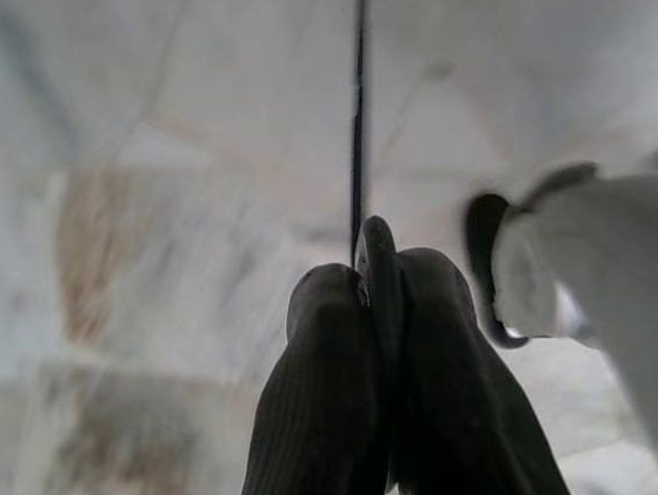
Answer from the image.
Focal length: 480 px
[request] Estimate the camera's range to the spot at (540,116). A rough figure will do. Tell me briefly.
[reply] From where the picture was taken, the spot at (540,116) is about 22 inches away.
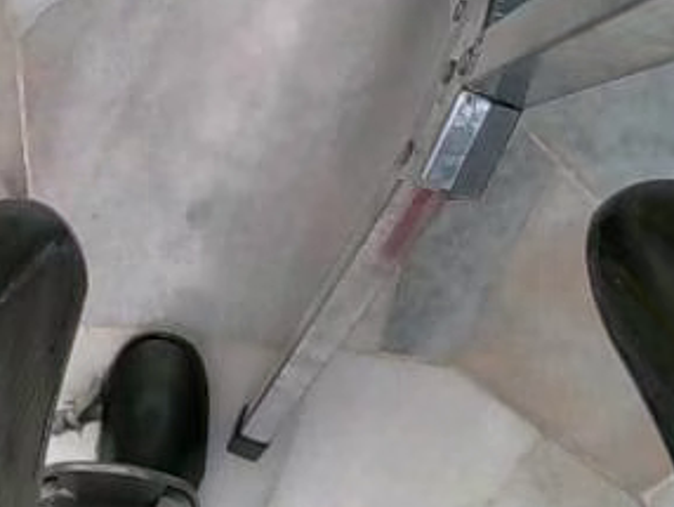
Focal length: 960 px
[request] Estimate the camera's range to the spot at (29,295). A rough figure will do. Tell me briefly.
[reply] From where the picture was taken, the spot at (29,295) is about 3 inches away.
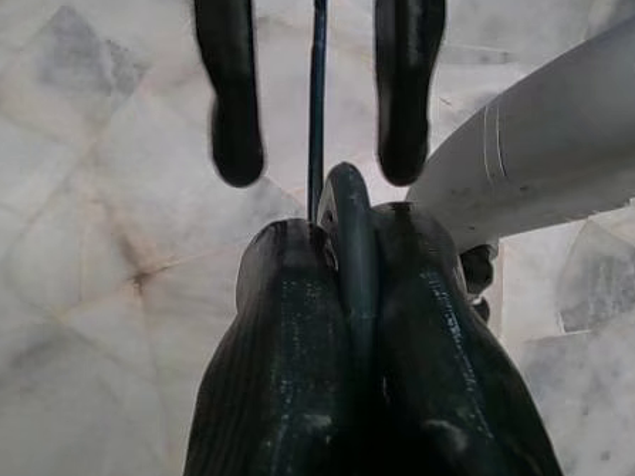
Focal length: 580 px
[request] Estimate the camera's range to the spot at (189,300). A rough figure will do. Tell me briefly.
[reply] From where the picture was taken, the spot at (189,300) is about 35 inches away.
